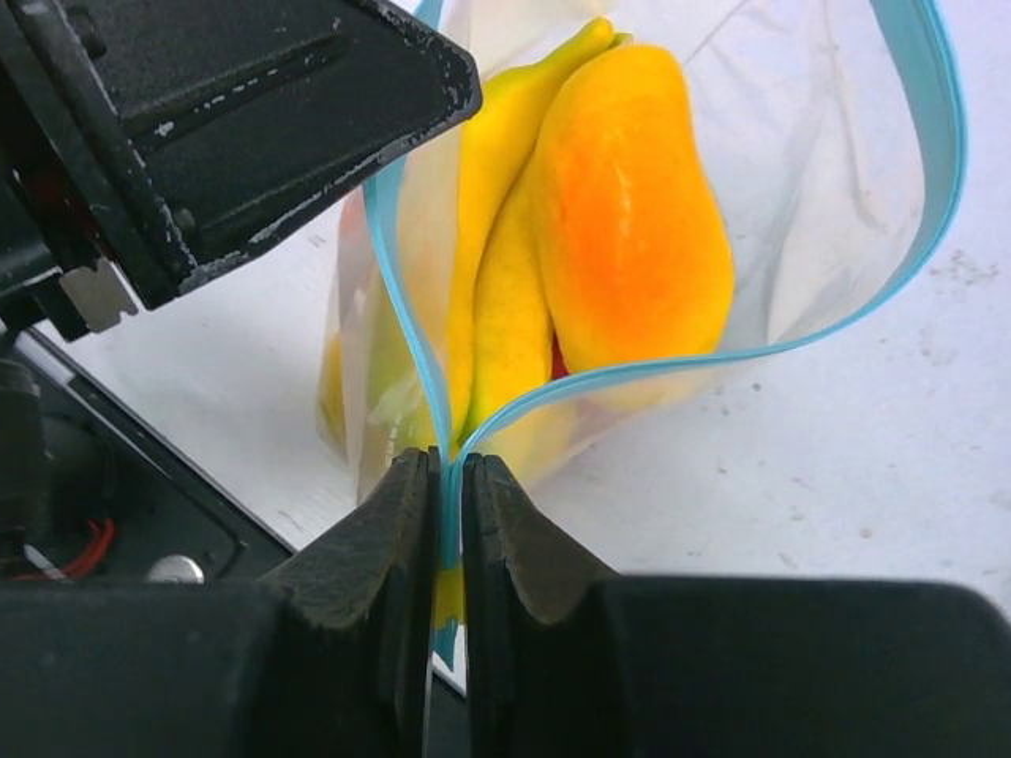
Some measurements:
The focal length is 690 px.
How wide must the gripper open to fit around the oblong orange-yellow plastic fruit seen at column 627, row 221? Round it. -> 0.06 m
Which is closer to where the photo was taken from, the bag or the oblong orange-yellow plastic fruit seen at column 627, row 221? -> the oblong orange-yellow plastic fruit
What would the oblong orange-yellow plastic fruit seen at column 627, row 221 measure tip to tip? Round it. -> 0.10 m
